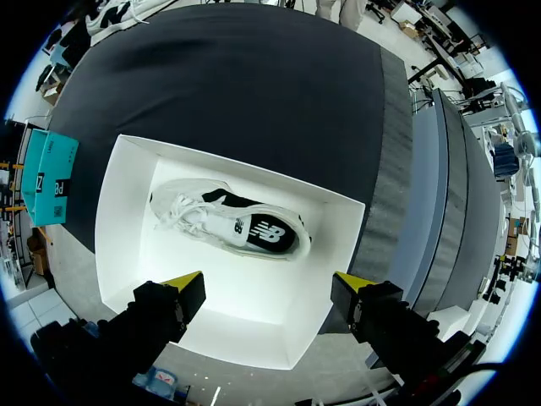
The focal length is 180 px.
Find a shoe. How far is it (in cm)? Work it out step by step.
Location: (201, 207)
Opposite edges: (221, 247), (239, 196)
Apparent size = sqrt((239 - 221)**2 + (247 - 196)**2) = 54 px
True size ~ 8.2 cm
Depth = focal length * true size / apparent size = 180 * 8.2 / 54 = 27.3 cm
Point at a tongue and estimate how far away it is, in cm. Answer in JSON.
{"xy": [233, 230], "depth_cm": 25.8}
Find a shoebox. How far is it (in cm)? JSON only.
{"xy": [264, 310], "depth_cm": 34.9}
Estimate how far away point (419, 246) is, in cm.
39.6
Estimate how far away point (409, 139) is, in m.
0.369
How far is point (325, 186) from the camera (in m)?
0.352
